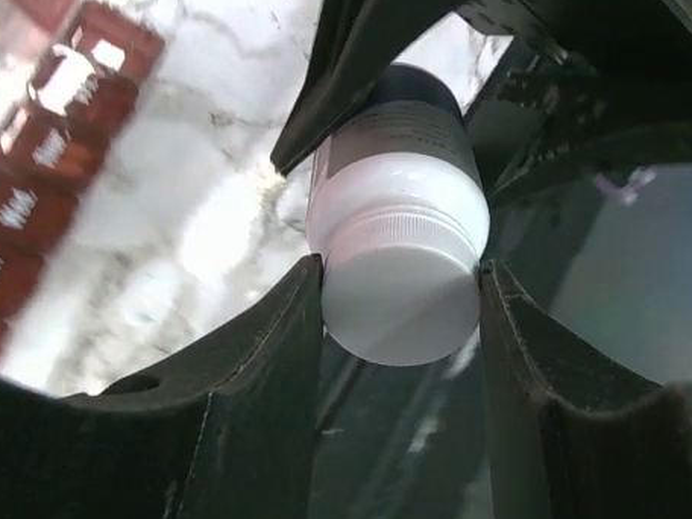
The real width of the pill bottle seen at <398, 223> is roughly 4.8cm.
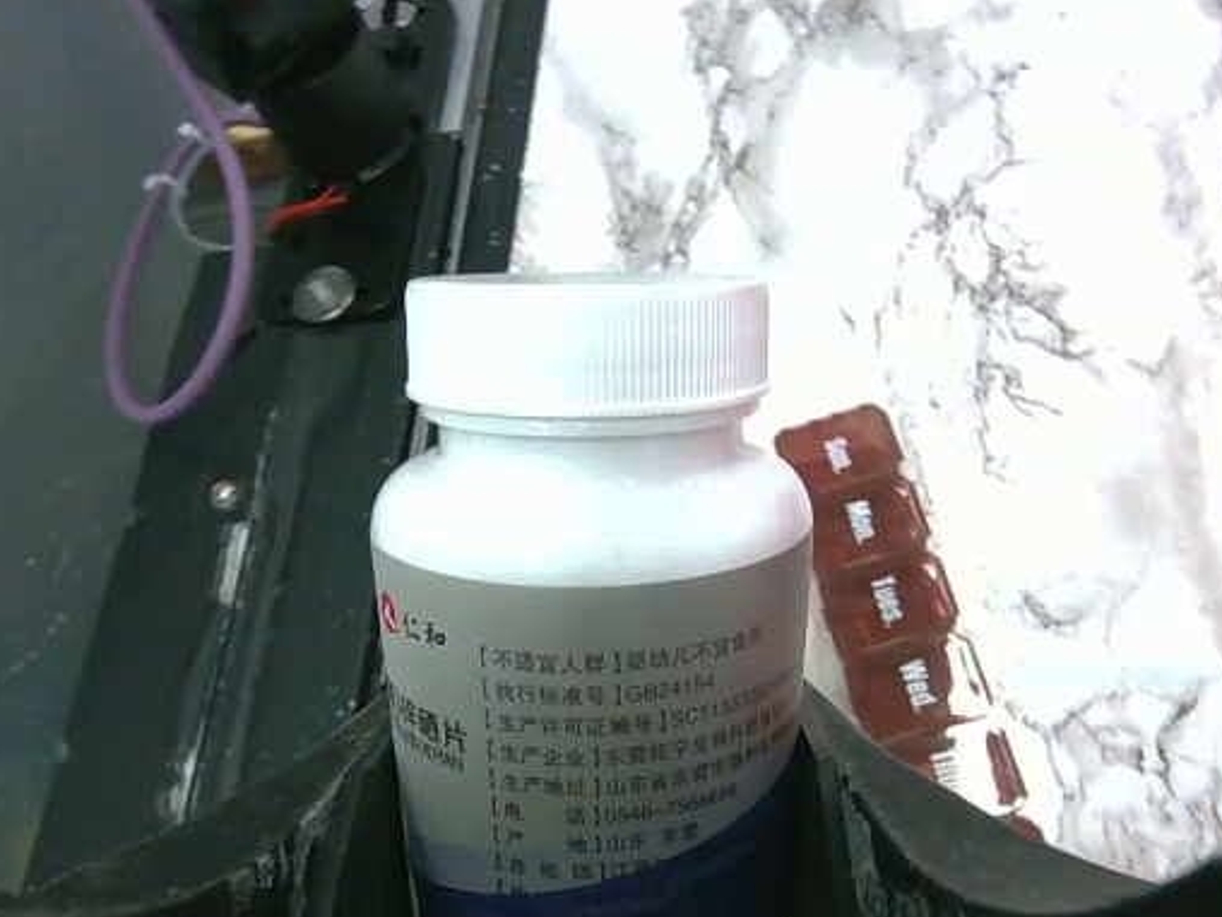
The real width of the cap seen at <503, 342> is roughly 1.3cm.
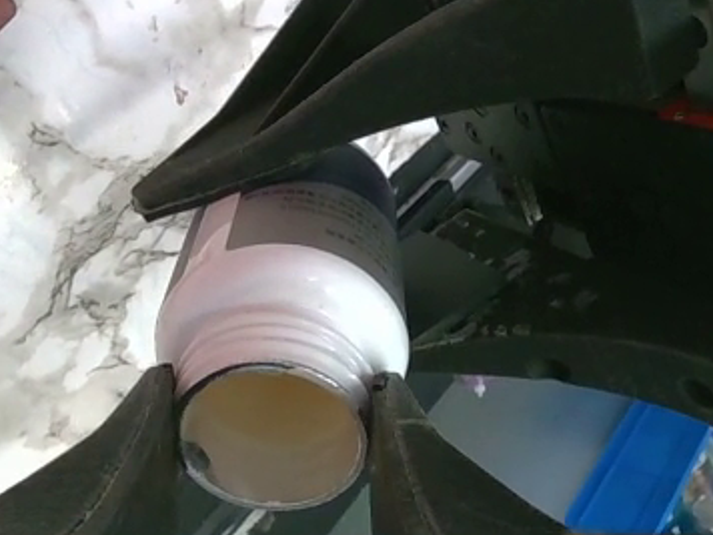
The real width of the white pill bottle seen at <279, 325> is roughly 4.7cm.
